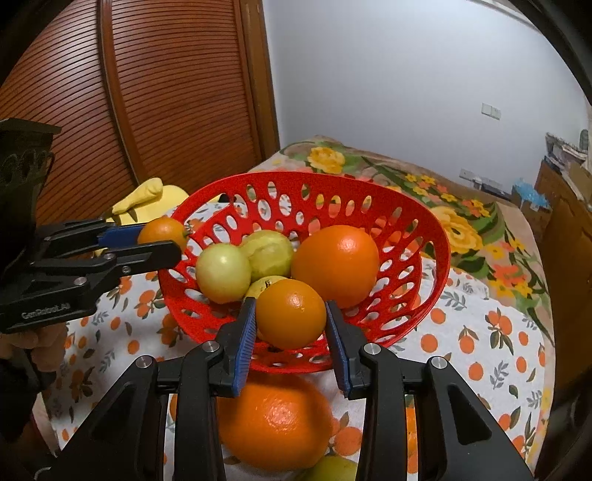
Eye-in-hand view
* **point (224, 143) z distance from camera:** 1.01 meters.
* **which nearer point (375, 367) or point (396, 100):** Point (375, 367).
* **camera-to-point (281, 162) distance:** 1.11 meters.
